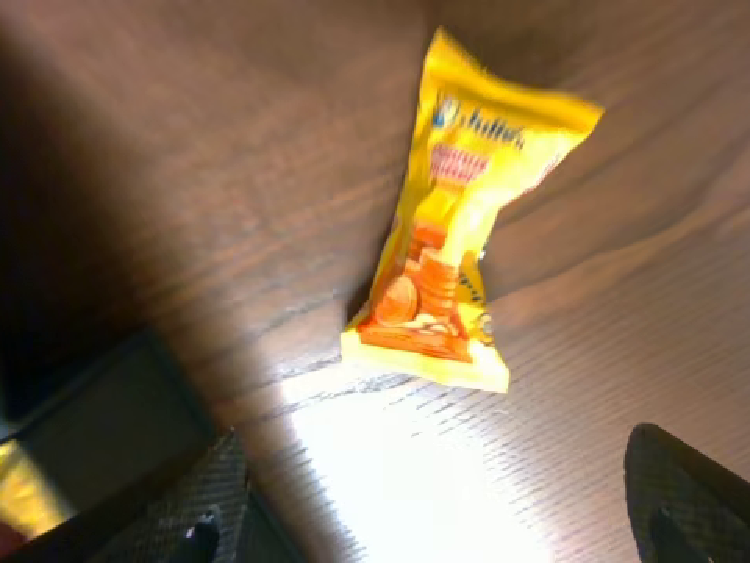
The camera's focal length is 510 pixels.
Operator: Would lining up on the crinkled yellow snack packet at pixel <500, 130> mean heading right?
Options: No | Yes
Robot: Yes
Operator: fingertips to the crinkled yellow snack packet at pixel <500, 130>, forward component along the gripper's pointing direction only?
Options: 5.9 inches | 3.9 inches
Robot: 3.9 inches
